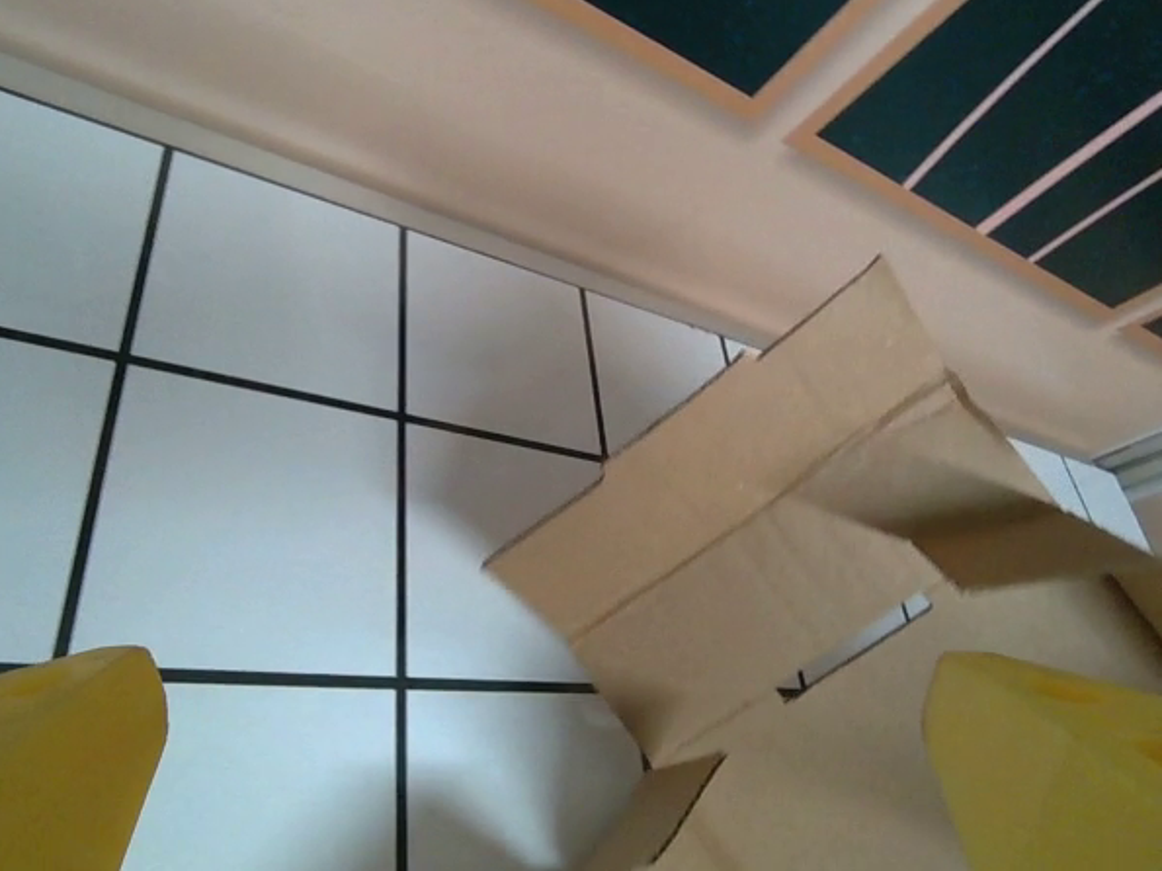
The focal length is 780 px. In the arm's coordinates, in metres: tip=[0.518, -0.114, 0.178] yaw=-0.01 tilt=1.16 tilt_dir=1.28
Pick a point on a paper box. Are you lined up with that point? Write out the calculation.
Paper box: pixel (834, 481)
Going straight down, the gripper lands at: (207, 827)
Offset right in the image ~ 0.145 m
Offset up in the image ~ 0.097 m
Image right, in the arm's axes = (cos(yaw), sin(yaw)) = (cos(-0.01), sin(-0.01)) = (1.000, -0.010)
Image up, in the arm's axes = (-sin(yaw), cos(yaw)) = (0.010, 1.000)
Move = offset right * image right + offset up * image up = 0.145 * (1.000, -0.010) + 0.097 * (0.010, 1.000) = (0.146, 0.096) m
Goal = tip + move = (0.518, -0.114) + (0.146, 0.096) = (0.664, -0.018) m
Length of the move = sqrt(0.146**2 + 0.096**2) = 0.175 m
Lined up (within 0.02 m)? 0.175 >= 0.02, so no
